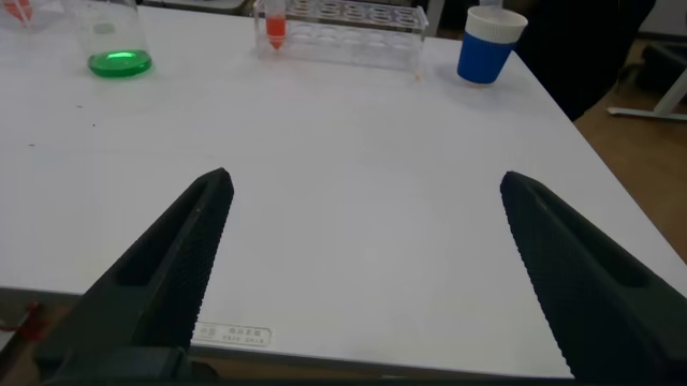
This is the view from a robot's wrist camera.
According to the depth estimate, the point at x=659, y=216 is 143.5 centimeters from the camera.
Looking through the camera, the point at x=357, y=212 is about 30.7 centimeters away.
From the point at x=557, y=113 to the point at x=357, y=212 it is 35.3 centimeters.
